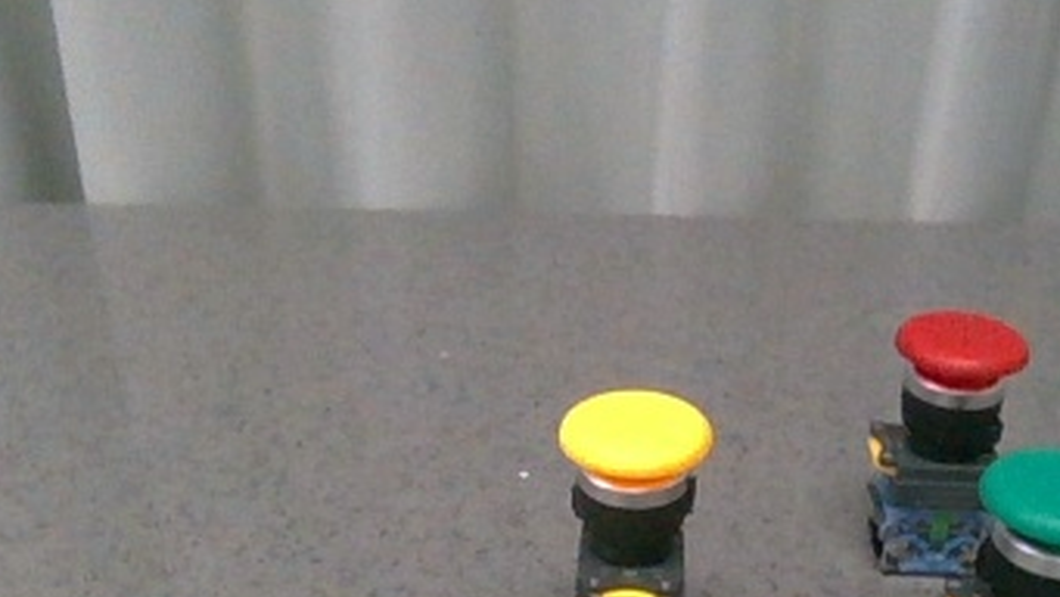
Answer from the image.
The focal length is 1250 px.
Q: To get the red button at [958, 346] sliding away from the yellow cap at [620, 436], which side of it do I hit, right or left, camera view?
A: left
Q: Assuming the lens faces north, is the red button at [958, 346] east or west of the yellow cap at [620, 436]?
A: east
